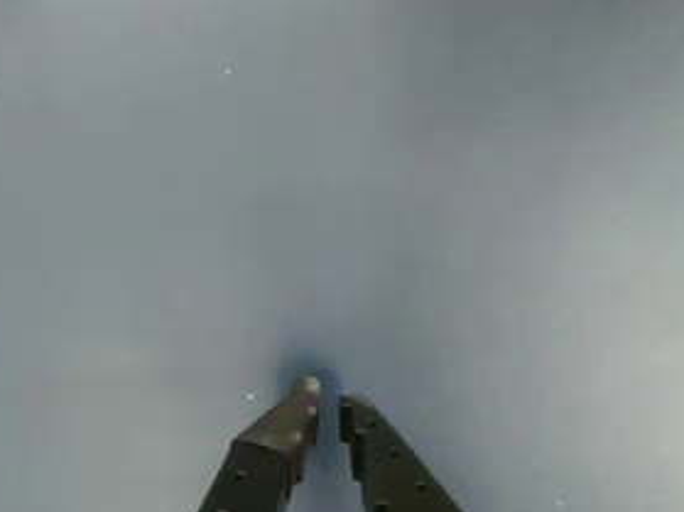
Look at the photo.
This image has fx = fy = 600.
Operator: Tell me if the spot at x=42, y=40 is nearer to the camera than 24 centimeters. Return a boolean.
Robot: true
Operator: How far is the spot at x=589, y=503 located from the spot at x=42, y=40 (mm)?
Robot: 172 millimeters
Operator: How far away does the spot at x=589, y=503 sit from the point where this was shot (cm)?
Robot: 15.0 centimeters
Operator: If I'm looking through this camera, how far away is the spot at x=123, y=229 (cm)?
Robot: 14.3 centimeters
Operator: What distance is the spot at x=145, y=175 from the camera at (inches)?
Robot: 5.6 inches
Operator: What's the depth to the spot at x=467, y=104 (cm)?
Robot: 14.4 centimeters
